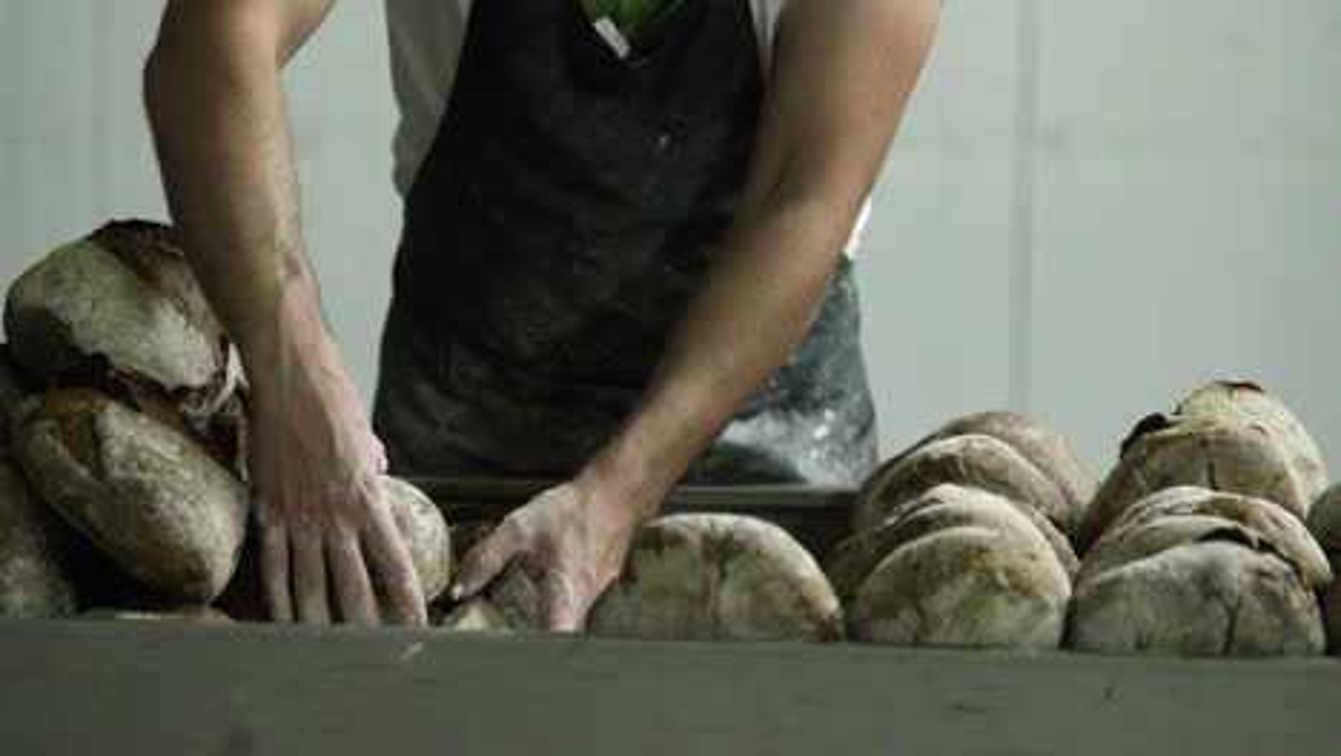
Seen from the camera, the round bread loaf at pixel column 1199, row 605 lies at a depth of 235 centimetres.
